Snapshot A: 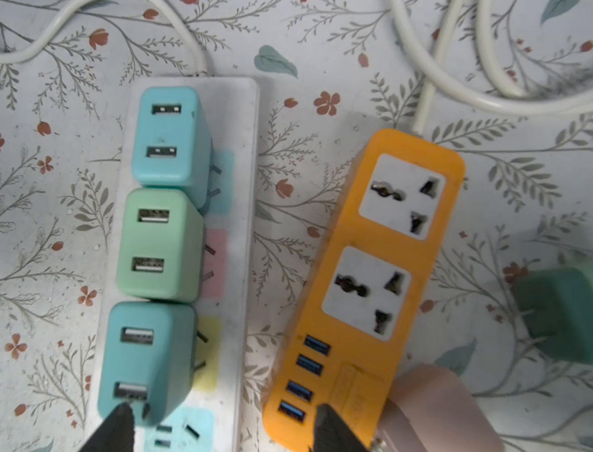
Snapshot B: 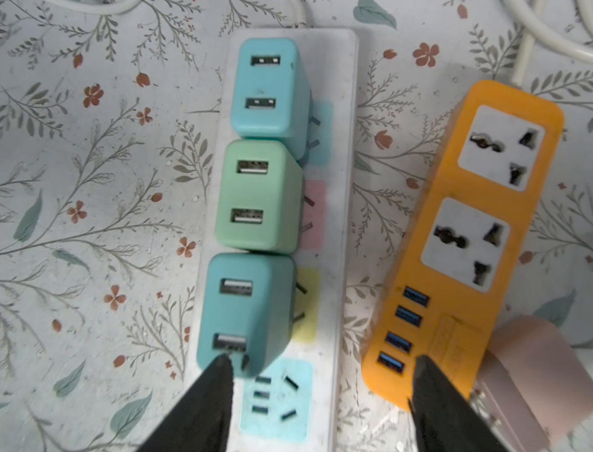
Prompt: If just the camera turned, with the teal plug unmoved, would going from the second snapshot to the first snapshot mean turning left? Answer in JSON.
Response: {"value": "no"}

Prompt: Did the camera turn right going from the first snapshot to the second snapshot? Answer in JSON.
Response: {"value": "no"}

